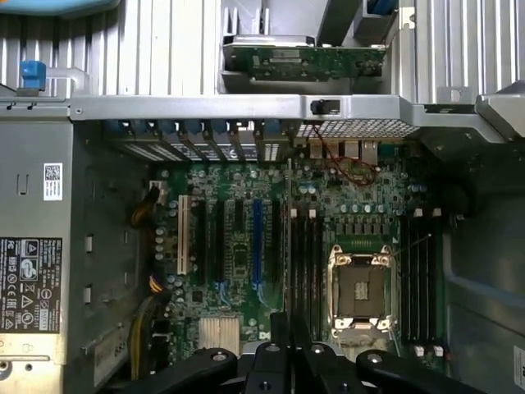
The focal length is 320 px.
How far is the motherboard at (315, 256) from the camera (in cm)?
35.6
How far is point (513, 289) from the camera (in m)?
0.256
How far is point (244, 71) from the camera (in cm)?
35.5
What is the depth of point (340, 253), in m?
0.358
